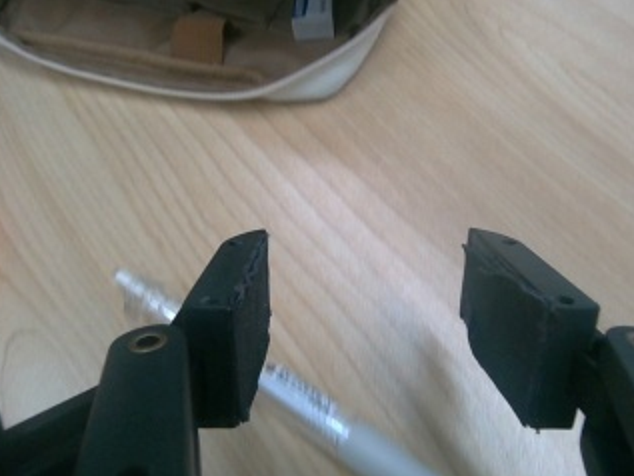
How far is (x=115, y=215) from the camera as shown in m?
0.17

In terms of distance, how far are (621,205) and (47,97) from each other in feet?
0.82

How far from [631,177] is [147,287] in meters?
0.18

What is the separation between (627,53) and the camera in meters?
0.18

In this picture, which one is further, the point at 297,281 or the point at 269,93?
the point at 269,93

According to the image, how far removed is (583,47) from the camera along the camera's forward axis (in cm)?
18.4

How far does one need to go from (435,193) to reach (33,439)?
0.14 meters

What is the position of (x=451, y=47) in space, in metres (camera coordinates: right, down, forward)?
(0.060, -0.086, 0.193)

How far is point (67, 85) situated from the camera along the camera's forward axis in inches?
8.35

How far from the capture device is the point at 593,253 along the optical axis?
0.14 metres

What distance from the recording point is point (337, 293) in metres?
0.15

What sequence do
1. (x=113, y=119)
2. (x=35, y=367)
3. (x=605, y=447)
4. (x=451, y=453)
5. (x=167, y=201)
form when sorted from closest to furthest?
(x=605, y=447), (x=451, y=453), (x=35, y=367), (x=167, y=201), (x=113, y=119)

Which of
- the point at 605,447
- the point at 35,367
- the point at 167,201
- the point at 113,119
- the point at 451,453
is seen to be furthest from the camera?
the point at 113,119

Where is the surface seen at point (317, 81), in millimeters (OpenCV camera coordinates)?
(0, -64, 178)

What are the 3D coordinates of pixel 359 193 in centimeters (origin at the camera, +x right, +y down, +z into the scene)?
(1.6, -1.7, 16.4)

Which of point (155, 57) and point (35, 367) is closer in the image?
point (35, 367)

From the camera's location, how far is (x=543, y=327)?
0.07 m

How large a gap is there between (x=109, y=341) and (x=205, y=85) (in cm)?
11.2

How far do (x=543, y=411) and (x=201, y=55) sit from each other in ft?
0.61

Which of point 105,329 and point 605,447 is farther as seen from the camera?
point 105,329

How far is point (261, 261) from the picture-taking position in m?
0.09

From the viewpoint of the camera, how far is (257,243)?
9.5 centimetres
